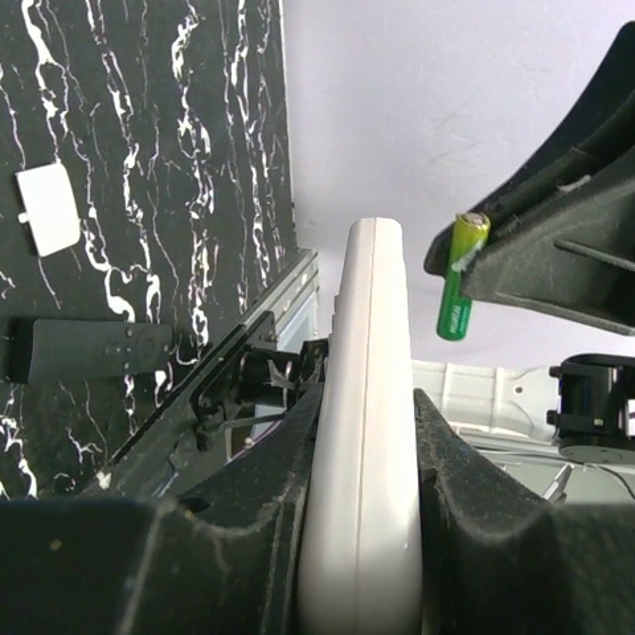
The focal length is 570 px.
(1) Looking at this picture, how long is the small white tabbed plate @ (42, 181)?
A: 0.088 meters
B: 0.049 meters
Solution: B
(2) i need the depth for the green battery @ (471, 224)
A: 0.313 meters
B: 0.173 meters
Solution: B
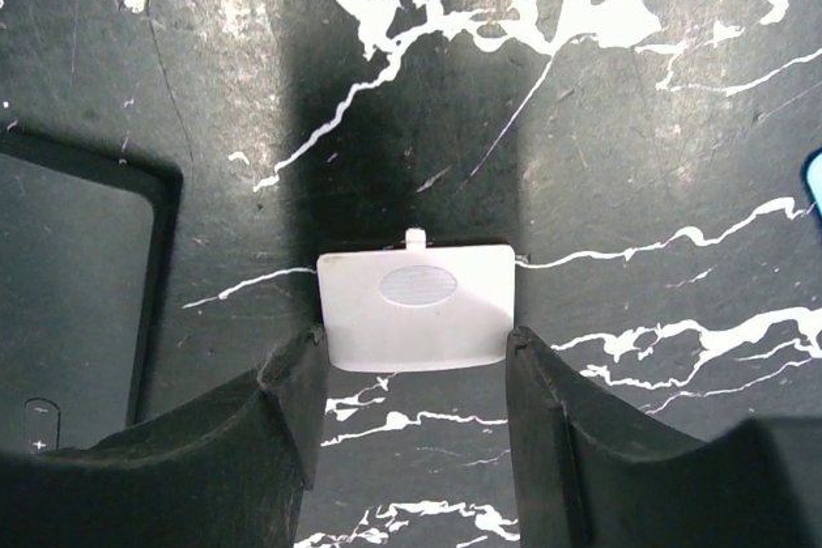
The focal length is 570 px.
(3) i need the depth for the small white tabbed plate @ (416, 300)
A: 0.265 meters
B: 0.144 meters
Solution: B
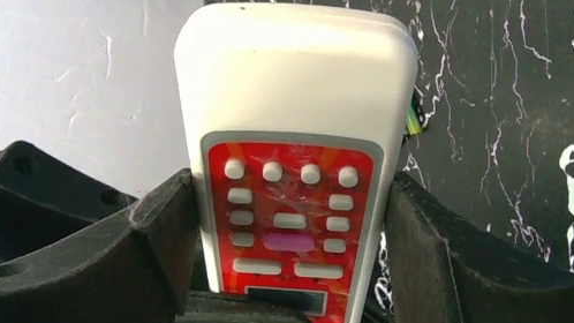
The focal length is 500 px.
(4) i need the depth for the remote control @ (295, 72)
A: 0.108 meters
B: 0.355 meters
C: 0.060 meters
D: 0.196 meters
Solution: A
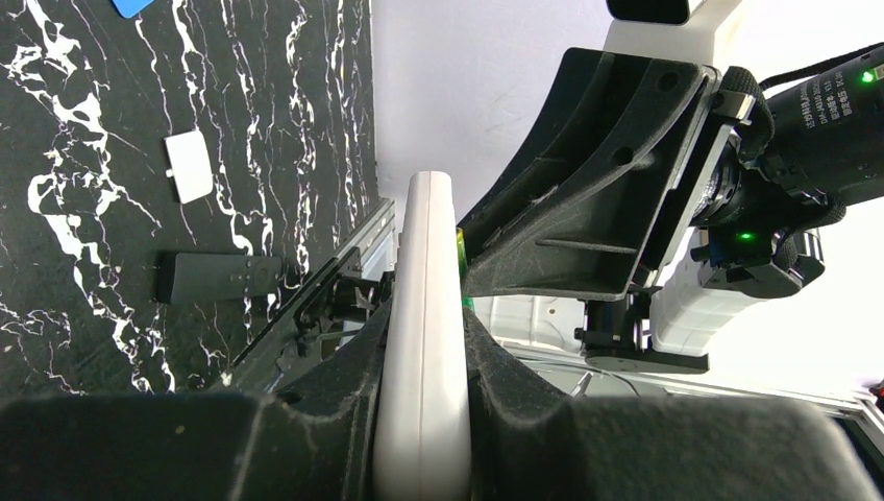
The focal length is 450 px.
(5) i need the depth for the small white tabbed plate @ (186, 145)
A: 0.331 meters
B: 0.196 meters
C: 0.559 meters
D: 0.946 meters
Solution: A
